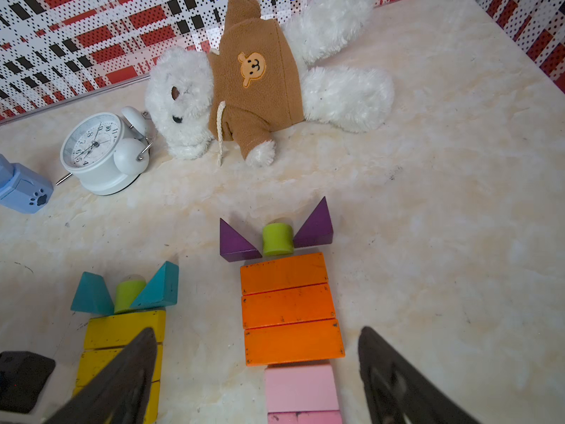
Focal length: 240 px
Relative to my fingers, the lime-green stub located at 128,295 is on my left.
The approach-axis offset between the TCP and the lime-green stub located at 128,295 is 5.6 inches.
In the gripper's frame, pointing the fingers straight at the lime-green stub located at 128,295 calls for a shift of 5.7 inches left and 4.7 inches down.
